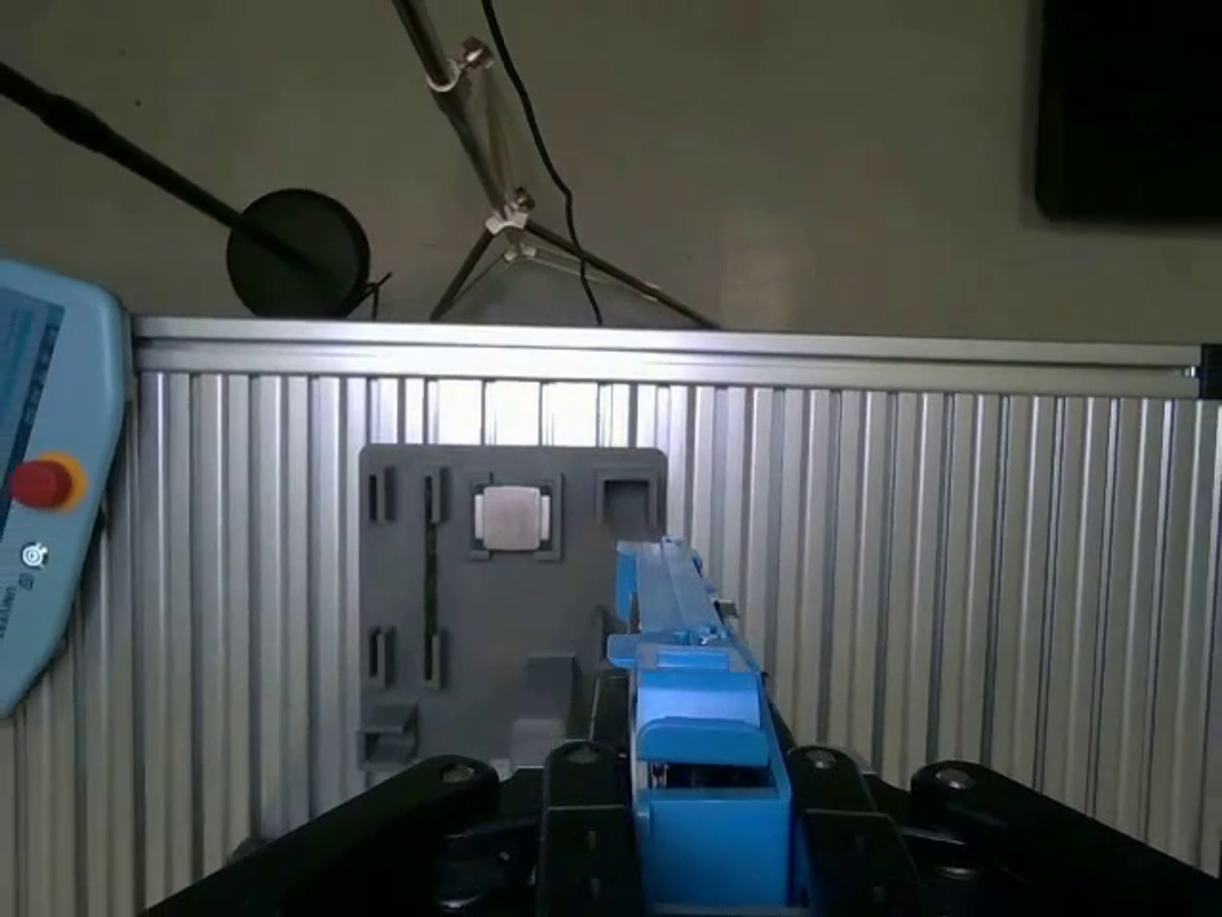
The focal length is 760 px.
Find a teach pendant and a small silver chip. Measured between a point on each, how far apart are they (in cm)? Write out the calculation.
Teach pendant: pixel (39, 516), depth: about 46.8 cm
Small silver chip: pixel (512, 516), depth: about 49.7 cm
Offset across the image: about 29.3 cm
Depth offset = 49.7 - 46.8 = 2.9 cm
Distance = sqrt(offset across the image^2 + depth offset^2) = sqrt(29.3^2 + 2.9^2) = 29.4 cm
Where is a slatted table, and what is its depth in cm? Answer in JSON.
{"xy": [955, 535], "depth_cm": 53.0}
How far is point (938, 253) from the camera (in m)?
1.324
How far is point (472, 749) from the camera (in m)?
0.514
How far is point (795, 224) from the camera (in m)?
1.312
